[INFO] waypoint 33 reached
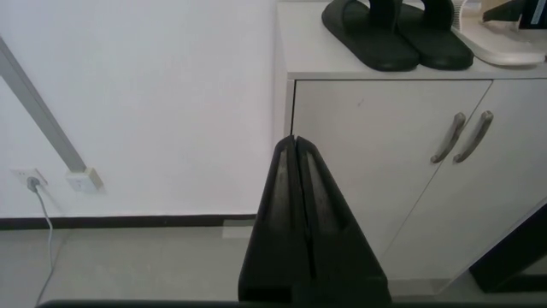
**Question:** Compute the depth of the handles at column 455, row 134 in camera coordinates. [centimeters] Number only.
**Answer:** 39.5

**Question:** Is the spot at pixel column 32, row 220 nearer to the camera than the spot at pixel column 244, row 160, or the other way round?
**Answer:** spot at pixel column 244, row 160

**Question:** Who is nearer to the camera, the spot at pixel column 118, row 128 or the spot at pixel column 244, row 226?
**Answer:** spot at pixel column 118, row 128

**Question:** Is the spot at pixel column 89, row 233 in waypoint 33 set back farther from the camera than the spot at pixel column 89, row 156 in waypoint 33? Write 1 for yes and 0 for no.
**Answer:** 1

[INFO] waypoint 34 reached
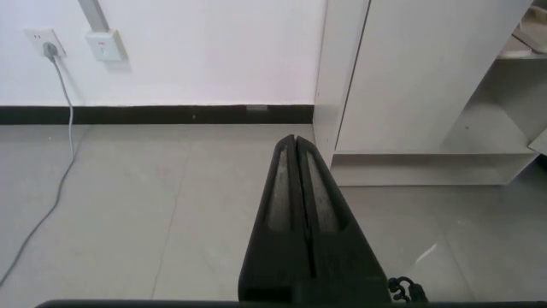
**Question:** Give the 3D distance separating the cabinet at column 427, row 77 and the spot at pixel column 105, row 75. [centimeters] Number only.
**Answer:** 82.9

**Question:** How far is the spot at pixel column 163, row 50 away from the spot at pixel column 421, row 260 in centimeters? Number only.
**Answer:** 84.4

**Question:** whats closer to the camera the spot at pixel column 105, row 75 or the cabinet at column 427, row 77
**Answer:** cabinet at column 427, row 77

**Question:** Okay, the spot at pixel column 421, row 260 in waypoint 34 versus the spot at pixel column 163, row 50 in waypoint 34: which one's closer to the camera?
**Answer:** spot at pixel column 421, row 260 in waypoint 34

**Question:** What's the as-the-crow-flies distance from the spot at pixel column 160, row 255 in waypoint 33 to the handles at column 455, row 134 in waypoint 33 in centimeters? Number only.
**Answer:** 94.1

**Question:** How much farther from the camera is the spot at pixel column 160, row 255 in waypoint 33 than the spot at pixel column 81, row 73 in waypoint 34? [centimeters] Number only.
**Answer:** 16.9

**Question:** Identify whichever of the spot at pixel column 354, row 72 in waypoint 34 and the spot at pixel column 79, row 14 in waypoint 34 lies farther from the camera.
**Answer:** spot at pixel column 79, row 14 in waypoint 34

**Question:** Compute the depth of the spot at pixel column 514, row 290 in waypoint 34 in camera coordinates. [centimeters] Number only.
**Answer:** 61.2

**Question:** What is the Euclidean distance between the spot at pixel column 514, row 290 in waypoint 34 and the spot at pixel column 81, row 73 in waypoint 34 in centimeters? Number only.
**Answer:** 122.2

